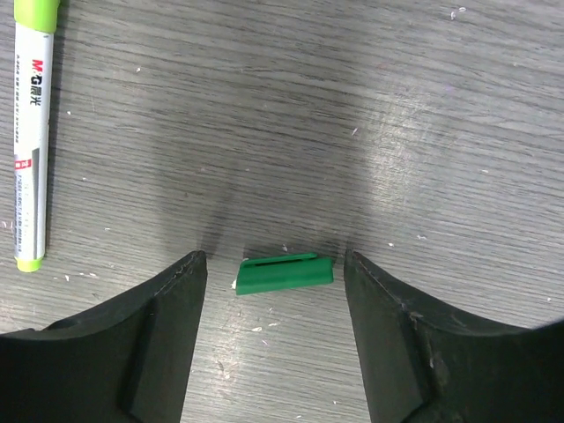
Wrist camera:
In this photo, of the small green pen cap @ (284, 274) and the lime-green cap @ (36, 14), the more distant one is the small green pen cap.
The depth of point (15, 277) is 163 mm.
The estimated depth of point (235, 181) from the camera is 137 mm.
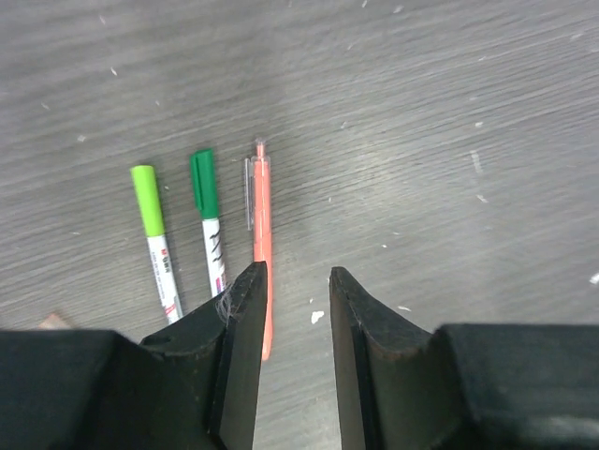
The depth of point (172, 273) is 228 mm.
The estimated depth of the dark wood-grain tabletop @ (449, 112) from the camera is 240 mm.
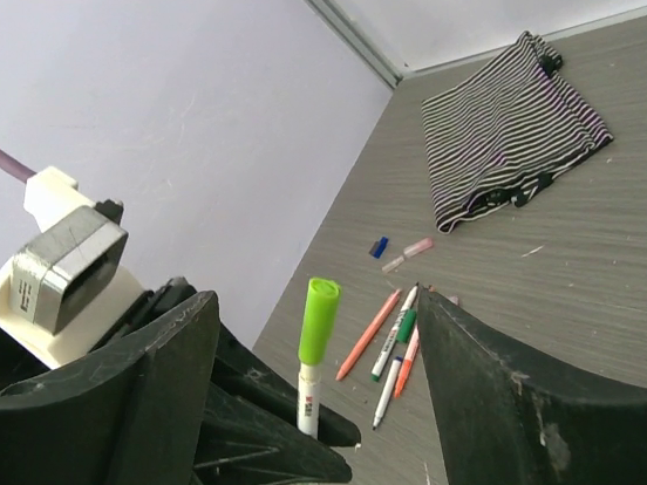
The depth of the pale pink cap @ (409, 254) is 626 mm.
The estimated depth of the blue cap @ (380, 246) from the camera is 675 mm.
